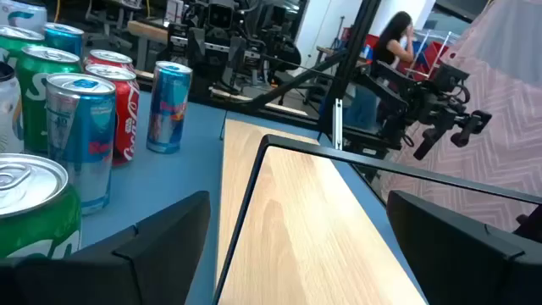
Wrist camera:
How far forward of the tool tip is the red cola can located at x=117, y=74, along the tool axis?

0.258 m

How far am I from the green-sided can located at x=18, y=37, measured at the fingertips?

0.419 m

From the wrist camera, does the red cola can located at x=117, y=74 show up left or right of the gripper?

Left

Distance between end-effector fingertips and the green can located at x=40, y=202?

0.130 m

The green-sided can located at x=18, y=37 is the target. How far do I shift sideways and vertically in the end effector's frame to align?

Left: 0.321 m and up: 0.075 m

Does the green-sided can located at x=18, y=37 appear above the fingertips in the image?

Yes

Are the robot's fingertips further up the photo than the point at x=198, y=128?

No

